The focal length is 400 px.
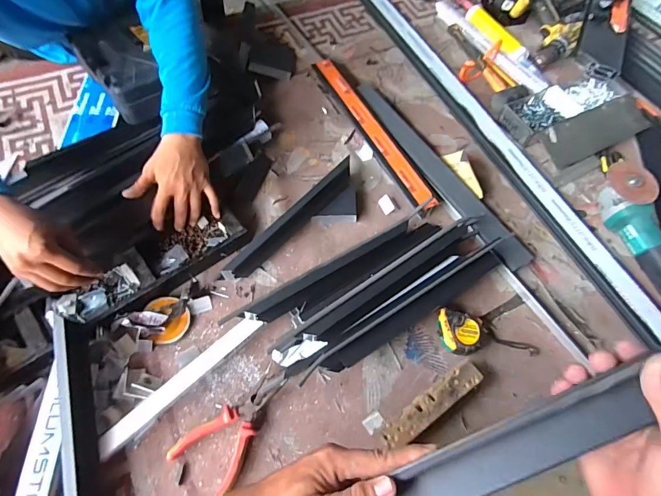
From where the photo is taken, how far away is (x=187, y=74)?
666 millimetres

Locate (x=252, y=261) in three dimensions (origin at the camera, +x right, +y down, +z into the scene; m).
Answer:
(-0.141, 0.025, 0.724)

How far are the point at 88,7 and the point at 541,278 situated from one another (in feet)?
3.200

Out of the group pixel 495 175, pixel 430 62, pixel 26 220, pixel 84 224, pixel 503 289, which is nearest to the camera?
pixel 26 220

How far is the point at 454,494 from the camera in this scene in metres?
0.336

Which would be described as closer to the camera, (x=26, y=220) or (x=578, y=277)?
(x=26, y=220)

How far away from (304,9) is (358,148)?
490 millimetres

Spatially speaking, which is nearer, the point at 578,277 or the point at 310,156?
the point at 578,277

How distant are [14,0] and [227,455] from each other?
0.807 m

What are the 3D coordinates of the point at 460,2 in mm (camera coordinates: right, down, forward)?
(355, -669, 1084)

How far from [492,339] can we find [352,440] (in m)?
0.287

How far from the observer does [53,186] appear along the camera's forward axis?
71.3 centimetres

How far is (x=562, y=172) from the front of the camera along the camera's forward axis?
845 millimetres

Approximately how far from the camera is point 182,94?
2.189 feet

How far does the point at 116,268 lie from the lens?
0.704 m

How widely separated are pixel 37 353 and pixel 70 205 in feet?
0.783

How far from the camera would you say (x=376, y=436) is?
582mm

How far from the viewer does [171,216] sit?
0.691 metres

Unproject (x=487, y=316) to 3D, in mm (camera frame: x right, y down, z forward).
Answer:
(279, 121, 707)

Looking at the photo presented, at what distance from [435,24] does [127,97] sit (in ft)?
2.604

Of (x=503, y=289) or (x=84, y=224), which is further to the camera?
(x=503, y=289)

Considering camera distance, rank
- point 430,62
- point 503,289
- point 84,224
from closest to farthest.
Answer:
point 84,224, point 503,289, point 430,62

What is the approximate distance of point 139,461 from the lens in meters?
0.568
